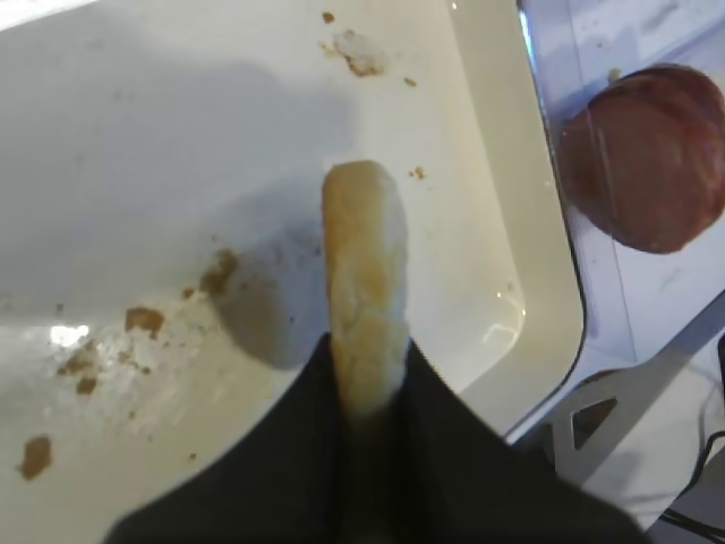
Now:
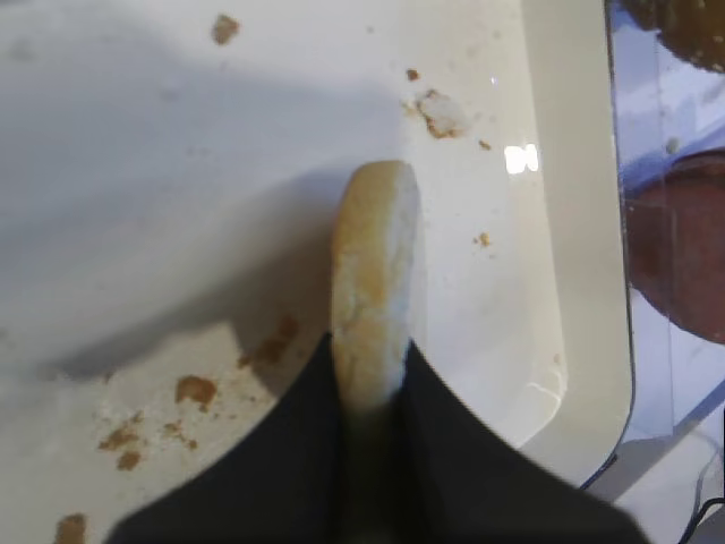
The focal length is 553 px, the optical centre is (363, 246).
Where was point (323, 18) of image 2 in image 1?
out of view
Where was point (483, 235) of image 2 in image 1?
[418, 168]
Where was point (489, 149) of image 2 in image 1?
[416, 85]
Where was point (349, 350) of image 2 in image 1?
moved
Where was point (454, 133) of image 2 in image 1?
[376, 70]
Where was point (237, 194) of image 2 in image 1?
[161, 136]
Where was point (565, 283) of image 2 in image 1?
[510, 213]
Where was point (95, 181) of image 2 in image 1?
[23, 129]
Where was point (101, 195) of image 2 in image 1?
[30, 141]
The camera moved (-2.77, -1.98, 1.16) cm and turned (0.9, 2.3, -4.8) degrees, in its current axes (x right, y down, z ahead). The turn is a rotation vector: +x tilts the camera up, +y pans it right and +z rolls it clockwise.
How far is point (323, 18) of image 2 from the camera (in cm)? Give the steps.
Match in image 1: out of view, so can't triangulate
Depth ~ 14.4 cm
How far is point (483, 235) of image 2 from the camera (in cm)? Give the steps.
Match in image 1: (418, 168)
Lens distortion: small
Without the rotation = (418, 168) rotated by (-0.9, -2.3, 4.8) degrees = (402, 181)
Parallax in x = 402 - 483 = -81 px
Pixels from centre = 402 - 363 = 39 px
Depth = (focal length * move right - pixels from centre * move ahead) / parallax = (553 * (-2.77) - 39 * 1.16) / (-81) = (-1531.81 - 45.24) / (-81) = -1577.05 / (-81) = 19.5 cm
